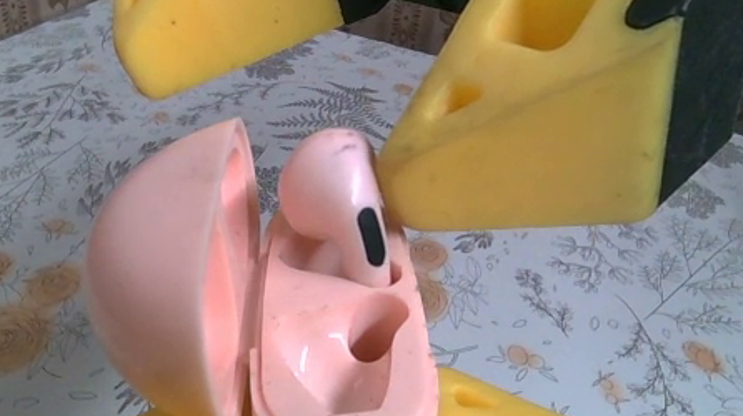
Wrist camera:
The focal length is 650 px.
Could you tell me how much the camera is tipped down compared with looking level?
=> roughly 37 deg
